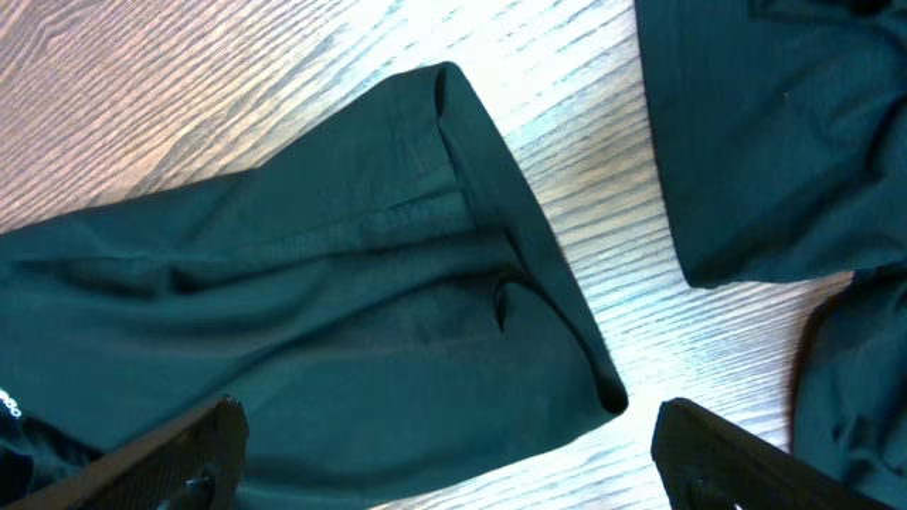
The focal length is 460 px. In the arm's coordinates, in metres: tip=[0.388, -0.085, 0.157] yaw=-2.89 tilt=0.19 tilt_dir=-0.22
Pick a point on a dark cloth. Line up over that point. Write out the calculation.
Dark cloth: at (337, 285)
Spot straight below the gripper: (502, 218)
Offset right in the image ~ -0.095 m
Offset up in the image ~ -0.045 m
Image right, in the arm's axes = (cos(yaw), sin(yaw)) = (cos(-2.89), sin(-2.89)) = (-0.969, -0.249)
Image up, in the arm's axes = (-sin(yaw), cos(yaw)) = (0.249, -0.969)
Move = offset right * image right + offset up * image up = -0.095 * (-0.969, -0.249) + (-0.045) * (0.249, -0.969) = (0.081, 0.067) m
Target = tip + move = (0.388, -0.085) + (0.081, 0.067) = (0.469, -0.018) m
Length of the move = sqrt(0.081**2 + 0.067**2) = 0.105 m
Lined up to begin with (within 0.02 m)? 0.105 >= 0.02, so no
